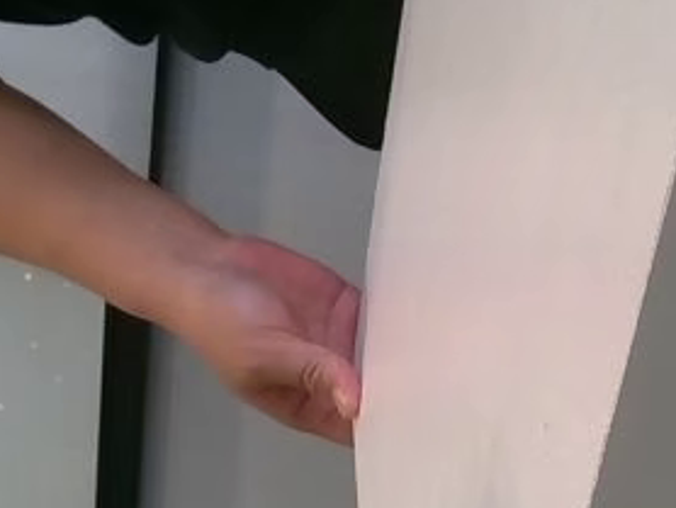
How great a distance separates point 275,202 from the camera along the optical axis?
118.8 cm

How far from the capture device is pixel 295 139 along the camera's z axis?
117.3cm

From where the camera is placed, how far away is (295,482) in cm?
127.1

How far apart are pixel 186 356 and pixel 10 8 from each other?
0.68 m

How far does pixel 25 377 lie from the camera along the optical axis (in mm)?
1230

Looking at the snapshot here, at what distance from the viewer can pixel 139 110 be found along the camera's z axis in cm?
114.9

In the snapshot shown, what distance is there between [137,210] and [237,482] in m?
0.84

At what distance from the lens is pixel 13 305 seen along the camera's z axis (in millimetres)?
1208

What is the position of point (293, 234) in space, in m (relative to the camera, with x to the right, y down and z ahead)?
(-0.052, -0.022, 1.197)

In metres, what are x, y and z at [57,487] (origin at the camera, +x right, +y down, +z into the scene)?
(-0.364, 0.306, 1.263)

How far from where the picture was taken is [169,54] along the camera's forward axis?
114.2 cm

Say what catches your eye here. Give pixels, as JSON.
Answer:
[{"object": "tabletop", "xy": [599, 200]}]

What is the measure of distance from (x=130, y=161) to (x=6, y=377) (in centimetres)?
32.1

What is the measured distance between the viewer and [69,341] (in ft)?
4.00
